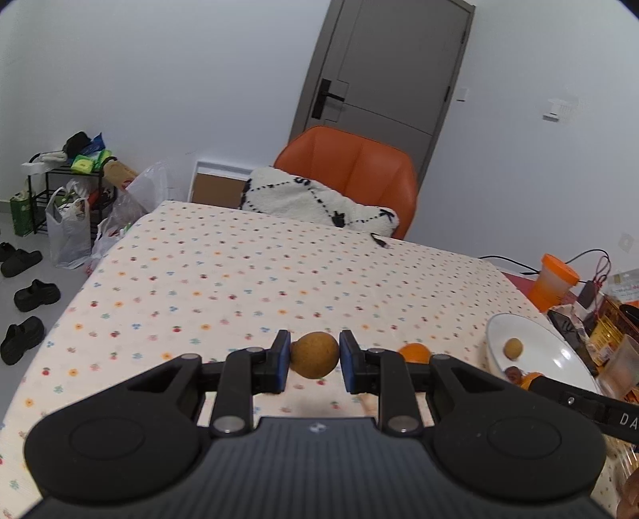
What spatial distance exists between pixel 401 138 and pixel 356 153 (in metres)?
0.88

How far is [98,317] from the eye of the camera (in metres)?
0.21

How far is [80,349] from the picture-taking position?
0.18 m

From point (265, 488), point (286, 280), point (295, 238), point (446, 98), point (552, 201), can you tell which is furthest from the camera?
point (446, 98)

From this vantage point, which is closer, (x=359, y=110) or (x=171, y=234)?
(x=171, y=234)

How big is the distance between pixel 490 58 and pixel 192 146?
5.870 ft

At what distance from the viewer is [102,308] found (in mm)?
221

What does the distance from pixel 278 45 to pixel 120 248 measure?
1529mm

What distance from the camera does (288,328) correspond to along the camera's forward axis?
28.2 cm

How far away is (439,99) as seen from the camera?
5.064 feet

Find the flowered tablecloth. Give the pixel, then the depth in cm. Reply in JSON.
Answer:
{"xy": [240, 280], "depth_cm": 32.8}

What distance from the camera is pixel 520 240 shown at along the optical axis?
3.399ft

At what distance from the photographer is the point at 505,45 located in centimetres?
102.4

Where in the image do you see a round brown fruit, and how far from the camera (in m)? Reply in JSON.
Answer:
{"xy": [314, 354], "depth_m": 0.130}

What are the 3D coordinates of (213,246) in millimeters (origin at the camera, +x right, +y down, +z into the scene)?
(-137, -27, 374)

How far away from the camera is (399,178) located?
3.001 feet

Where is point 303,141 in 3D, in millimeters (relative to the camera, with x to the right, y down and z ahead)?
(-47, -420, 936)

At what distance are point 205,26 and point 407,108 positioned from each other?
4.204 ft

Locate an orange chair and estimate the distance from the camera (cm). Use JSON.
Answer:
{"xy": [352, 168], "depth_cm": 97.4}

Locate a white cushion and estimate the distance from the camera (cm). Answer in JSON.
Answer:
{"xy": [312, 200], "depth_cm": 86.3}

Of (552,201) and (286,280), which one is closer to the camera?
(286,280)
